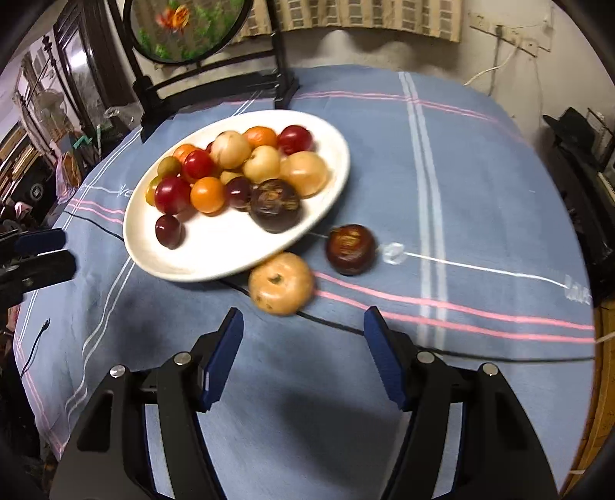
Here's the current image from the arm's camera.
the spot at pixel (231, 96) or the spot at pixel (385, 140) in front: the spot at pixel (385, 140)
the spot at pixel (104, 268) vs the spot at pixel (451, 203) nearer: the spot at pixel (451, 203)
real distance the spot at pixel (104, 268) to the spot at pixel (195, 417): 11.1 inches
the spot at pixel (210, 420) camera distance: 5.0 inches
